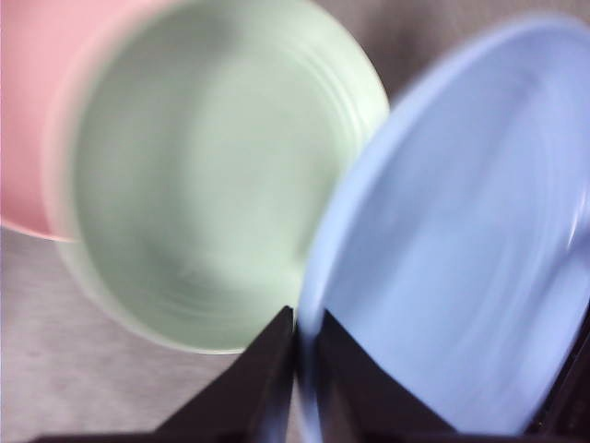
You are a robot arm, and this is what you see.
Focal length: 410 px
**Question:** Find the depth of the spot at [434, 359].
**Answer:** about 196 mm

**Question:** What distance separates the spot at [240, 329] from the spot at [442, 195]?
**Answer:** about 149 mm

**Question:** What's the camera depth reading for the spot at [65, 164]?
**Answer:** about 185 mm

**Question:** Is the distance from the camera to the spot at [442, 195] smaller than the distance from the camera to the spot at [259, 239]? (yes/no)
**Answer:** yes

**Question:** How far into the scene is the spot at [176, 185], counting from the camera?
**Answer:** about 235 mm

